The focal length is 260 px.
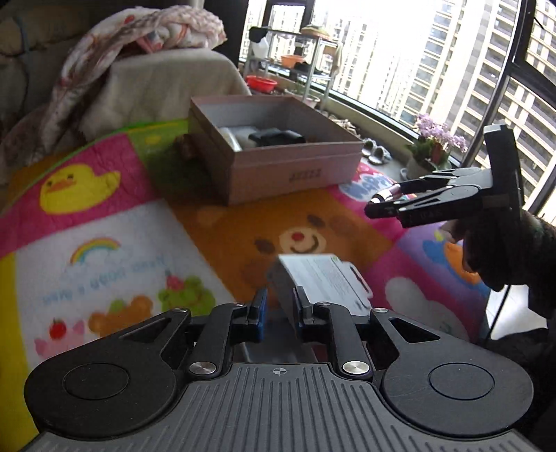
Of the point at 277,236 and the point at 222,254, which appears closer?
the point at 222,254

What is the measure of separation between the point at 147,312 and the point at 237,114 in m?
0.349

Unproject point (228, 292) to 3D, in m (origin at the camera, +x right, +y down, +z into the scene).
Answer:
(-0.041, 0.052, 0.206)

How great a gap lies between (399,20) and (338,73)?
82.2 centimetres

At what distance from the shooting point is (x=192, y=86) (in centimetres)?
42.4

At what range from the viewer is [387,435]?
0.036 m

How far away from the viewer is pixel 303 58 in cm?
203.4

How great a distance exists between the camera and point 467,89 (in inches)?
54.97

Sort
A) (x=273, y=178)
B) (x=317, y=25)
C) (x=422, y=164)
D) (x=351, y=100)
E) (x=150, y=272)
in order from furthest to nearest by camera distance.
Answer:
(x=351, y=100)
(x=317, y=25)
(x=422, y=164)
(x=273, y=178)
(x=150, y=272)

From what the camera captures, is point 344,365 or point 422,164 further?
point 422,164

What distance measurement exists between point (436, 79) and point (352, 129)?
886 millimetres

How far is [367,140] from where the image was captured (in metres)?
1.801

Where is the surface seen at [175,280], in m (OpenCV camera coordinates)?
(-0.087, 0.042, 0.203)

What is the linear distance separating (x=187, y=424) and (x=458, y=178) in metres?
0.305

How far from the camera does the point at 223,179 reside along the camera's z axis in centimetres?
27.6

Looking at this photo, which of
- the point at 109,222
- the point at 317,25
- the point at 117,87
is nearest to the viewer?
the point at 109,222

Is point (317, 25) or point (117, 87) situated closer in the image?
point (117, 87)

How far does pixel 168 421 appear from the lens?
40 mm

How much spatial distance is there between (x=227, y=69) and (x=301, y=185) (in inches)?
12.53

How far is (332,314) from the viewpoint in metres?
0.090

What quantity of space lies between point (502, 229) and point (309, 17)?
2775 millimetres

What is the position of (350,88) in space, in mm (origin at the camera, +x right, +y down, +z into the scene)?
(683, -1332, 2148)

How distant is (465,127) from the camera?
152.3 cm
